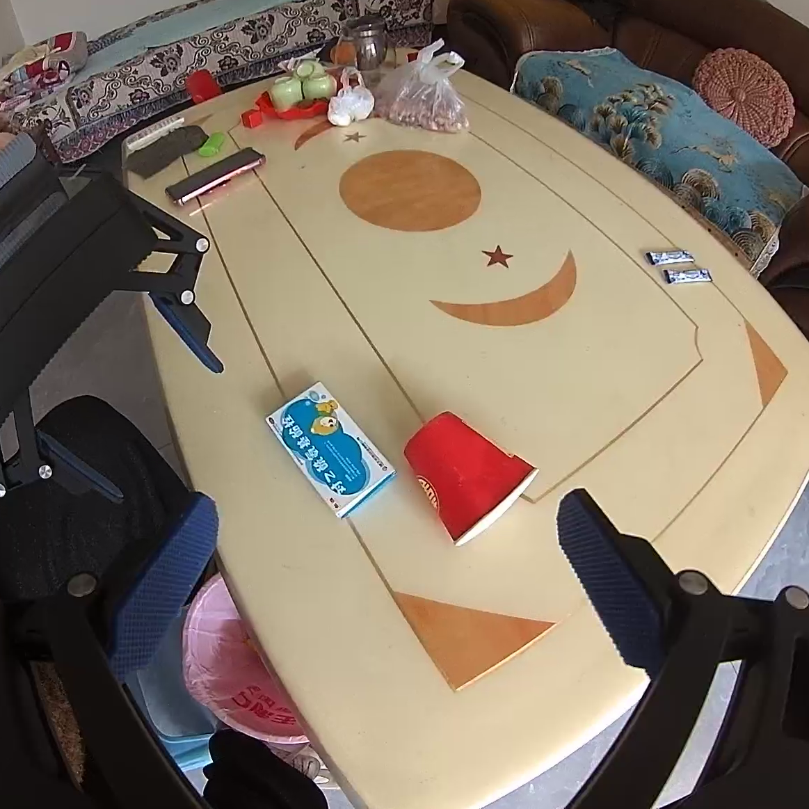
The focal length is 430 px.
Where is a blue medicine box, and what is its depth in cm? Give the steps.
Pixel: (331, 448)
Opposite edges: (302, 471), (357, 425)
Apparent size = √((357 − 302)² + (471 − 425)²) = 72 px
Real size ≈ 6.1 cm
Distance from the camera = focal length × real size ÷ apparent size = 430 × 6.1 ÷ 72 = 36.4 cm
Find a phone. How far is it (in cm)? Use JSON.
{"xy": [215, 177], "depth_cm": 58.6}
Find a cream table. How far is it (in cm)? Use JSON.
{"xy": [601, 392], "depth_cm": 39.0}
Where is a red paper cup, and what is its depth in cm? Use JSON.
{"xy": [465, 476], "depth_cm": 30.1}
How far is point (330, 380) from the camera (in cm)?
41.1
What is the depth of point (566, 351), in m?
0.415
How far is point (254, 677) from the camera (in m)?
0.522
